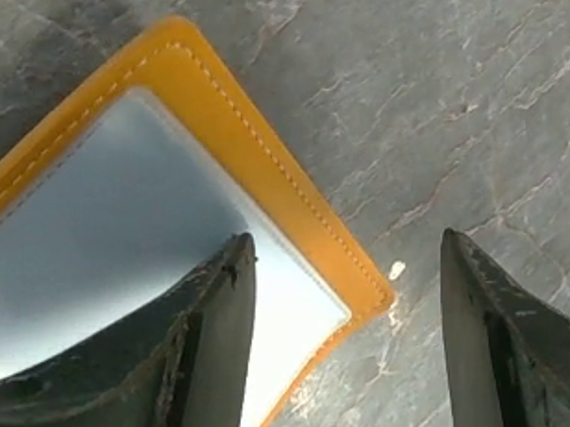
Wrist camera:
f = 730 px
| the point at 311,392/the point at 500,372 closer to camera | The point at 500,372. |
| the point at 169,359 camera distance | 3.5 inches. |
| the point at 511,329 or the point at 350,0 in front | The point at 511,329. |
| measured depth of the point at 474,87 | 8.6 inches. |
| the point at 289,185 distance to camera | 6.0 inches. |
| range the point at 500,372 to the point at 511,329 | 0.3 inches. |
